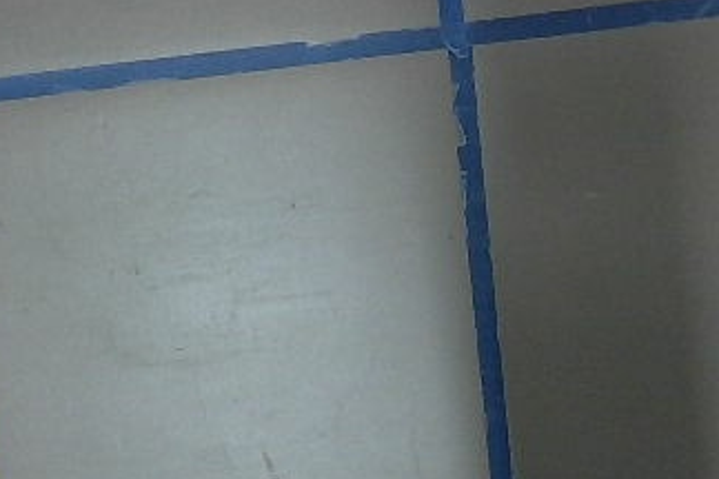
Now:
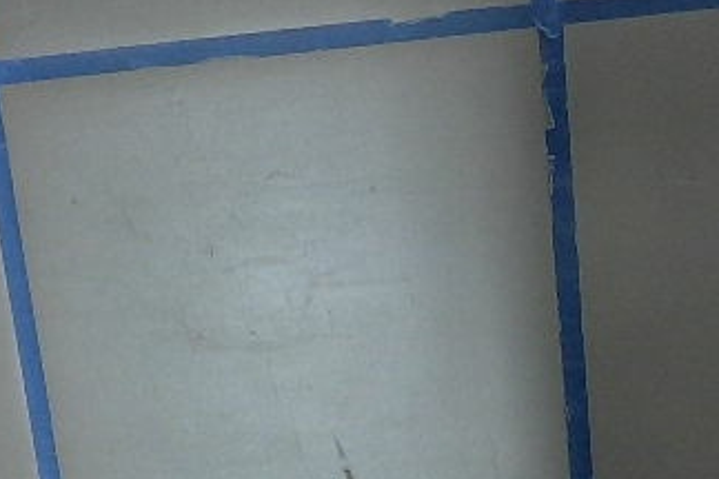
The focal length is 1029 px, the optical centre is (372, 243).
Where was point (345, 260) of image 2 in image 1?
[268, 276]
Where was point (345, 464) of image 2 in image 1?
[273, 475]
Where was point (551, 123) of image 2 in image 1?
[463, 140]
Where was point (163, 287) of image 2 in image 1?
[90, 306]
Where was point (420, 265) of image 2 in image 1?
[341, 279]
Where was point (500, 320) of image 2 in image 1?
[420, 331]
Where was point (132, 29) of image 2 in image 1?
[53, 54]
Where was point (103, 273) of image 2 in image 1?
[30, 294]
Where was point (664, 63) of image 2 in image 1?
[569, 81]
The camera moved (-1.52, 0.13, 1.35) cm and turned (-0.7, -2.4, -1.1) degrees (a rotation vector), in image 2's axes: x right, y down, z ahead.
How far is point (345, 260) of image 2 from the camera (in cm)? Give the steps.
In image 1: (268, 276)
Lens distortion: small
Without the rotation = (268, 276) rotated by (0.7, 2.4, 1.1) degrees = (311, 262)
Disparity in x = 311 − 345 = -34 px
Pixels from centre = 311 − 372 = -61 px
Depth = (focal length × move right − pixels from centre × move ahead) / disparity = (1029 × (-1.52) − (-61) × 1.35) / (-34) = (-1564.08 − (-82.35)) / (-34) = -1481.73 / (-34) = 43.6 cm
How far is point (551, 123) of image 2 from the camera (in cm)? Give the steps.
In image 1: (463, 140)
Lens distortion: small
Without the rotation = (463, 140) rotated by (0.7, 2.4, 1.1) degrees = (509, 129)
Disparity in x = 509 − 551 = -42 px
Pixels from centre = 509 − 372 = 137 px
Depth = (focal length × move right − pixels from centre × move ahead) / disparity = (1029 × (-1.52) − 137 × 1.35) / (-42) = (-1564.08 − 184.95) / (-42) = -1749.03 / (-42) = 41.6 cm
